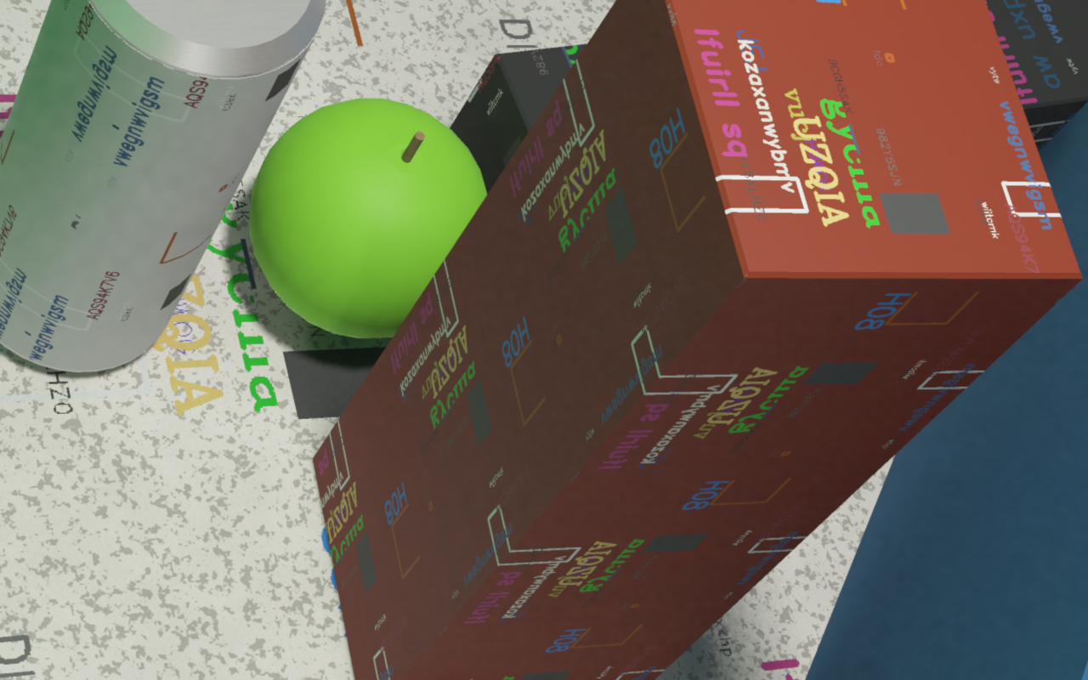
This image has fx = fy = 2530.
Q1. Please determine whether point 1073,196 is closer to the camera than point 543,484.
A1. Nope.

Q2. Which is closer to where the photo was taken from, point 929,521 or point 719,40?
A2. Point 719,40.

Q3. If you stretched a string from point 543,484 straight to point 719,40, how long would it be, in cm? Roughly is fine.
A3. About 10 cm.

